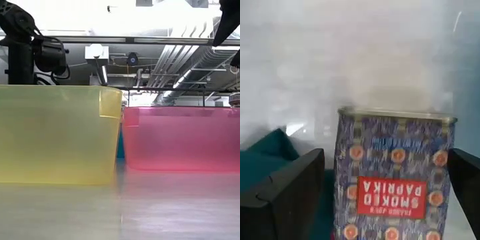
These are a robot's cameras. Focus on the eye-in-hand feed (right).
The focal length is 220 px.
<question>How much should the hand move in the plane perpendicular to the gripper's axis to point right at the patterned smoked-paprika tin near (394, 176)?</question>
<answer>0.1 inches to the right, then 0.3 inches down</answer>
